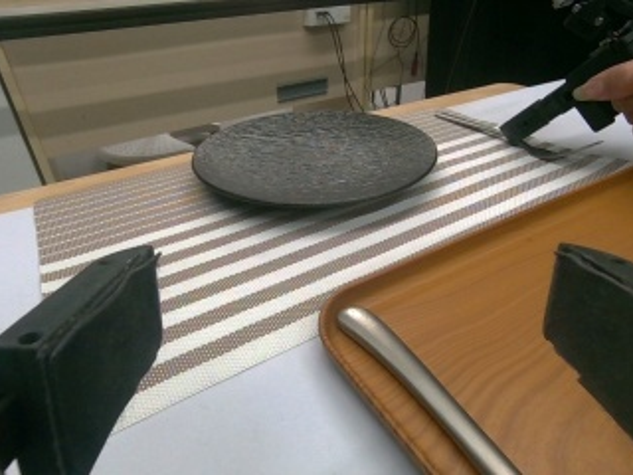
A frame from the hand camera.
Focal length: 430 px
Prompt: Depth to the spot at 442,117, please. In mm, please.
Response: approx. 501 mm

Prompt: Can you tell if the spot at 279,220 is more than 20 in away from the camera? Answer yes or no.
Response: no

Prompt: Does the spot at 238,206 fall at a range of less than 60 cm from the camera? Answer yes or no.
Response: yes

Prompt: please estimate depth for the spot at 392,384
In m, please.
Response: approx. 0.186 m

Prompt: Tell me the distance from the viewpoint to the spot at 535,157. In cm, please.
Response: approx. 39.8 cm

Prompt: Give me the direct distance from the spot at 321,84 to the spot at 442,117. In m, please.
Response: approx. 1.185 m

